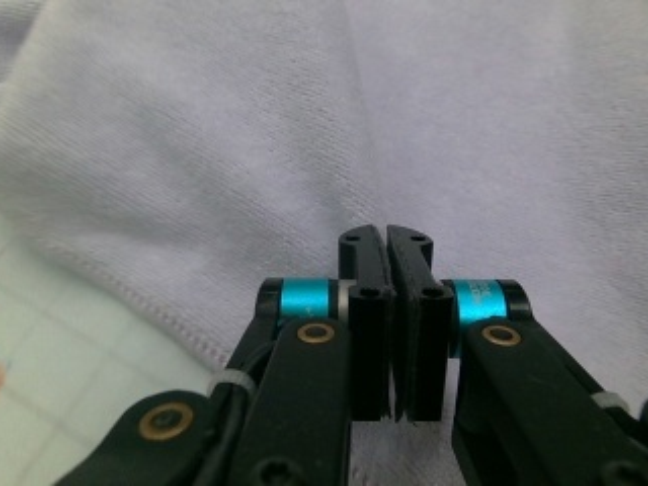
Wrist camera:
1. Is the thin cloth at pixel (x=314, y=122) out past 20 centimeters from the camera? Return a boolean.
false
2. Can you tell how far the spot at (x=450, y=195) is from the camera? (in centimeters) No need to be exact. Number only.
13
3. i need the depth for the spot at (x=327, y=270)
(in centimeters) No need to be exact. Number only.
11
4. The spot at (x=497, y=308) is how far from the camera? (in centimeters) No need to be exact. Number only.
8
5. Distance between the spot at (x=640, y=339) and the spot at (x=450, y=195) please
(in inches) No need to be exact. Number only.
2
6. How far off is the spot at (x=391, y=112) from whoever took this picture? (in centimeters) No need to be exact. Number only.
14
